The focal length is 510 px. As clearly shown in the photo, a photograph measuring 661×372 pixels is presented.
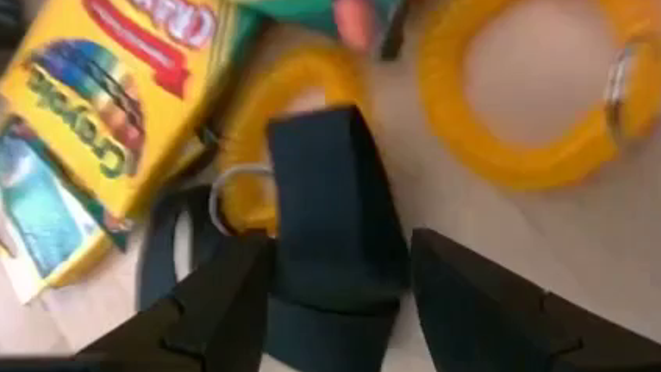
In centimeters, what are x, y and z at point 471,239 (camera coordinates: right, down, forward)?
(3.5, 1.3, 13.0)

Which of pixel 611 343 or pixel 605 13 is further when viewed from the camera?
pixel 605 13

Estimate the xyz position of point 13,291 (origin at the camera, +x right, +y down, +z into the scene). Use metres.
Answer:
(-0.146, 0.049, 0.226)

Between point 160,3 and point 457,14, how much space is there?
83 mm

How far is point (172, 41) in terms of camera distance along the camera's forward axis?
0.142m

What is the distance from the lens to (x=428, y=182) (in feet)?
0.435

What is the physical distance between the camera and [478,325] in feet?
0.259

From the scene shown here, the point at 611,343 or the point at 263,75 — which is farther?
the point at 263,75

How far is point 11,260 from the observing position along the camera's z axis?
19.8 cm

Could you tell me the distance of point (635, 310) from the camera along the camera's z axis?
0.117 meters

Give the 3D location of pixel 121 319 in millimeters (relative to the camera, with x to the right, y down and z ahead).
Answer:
(-81, 52, 193)

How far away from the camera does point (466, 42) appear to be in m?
0.122

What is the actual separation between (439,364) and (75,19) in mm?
144

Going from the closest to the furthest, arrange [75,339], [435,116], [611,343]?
[611,343] → [435,116] → [75,339]

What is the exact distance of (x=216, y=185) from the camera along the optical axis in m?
0.150

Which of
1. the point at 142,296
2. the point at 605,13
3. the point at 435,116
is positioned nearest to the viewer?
the point at 605,13

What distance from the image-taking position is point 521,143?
121 mm

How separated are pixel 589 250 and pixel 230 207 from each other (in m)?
0.094

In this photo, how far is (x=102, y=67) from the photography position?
5.92 inches

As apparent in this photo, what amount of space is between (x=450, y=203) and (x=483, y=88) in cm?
3.0

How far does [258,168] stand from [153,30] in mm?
51

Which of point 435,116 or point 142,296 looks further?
point 142,296

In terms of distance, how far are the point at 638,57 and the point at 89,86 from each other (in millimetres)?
144
